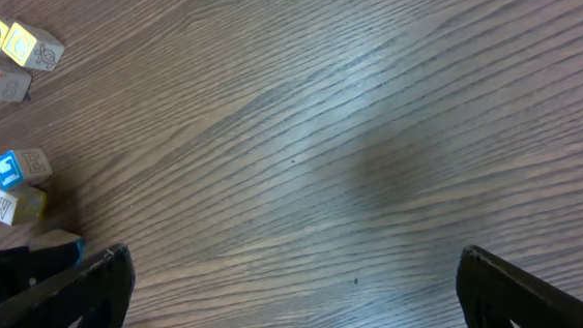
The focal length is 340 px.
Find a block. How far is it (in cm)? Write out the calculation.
Position in the image: (32, 48)
Opposite edges: (23, 66), (41, 30)
Apparent size = √((41 − 23)² + (66 − 30)²) = 40 px
Actual size ≈ 3.7 cm
Depth = focal length × actual size / apparent size = 340 × 3.7 / 40 = 31.4 cm
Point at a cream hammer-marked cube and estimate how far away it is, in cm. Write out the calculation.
Position in the image: (17, 205)
Opposite edges: (17, 189), (17, 224)
Apparent size = 224 − 189 = 35 px
Actual size ≈ 3.3 cm
Depth = focal length × actual size / apparent size = 340 × 3.3 / 35 = 32.1 cm
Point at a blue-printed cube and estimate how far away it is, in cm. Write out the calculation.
Position in the image: (21, 168)
Opposite edges: (17, 150), (24, 185)
Apparent size = √((24 − 17)² + (185 − 150)²) = 36 px
Actual size ≈ 3.4 cm
Depth = focal length × actual size / apparent size = 340 × 3.4 / 36 = 32.1 cm
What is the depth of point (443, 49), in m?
0.251
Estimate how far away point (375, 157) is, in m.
0.266
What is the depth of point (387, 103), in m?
0.262
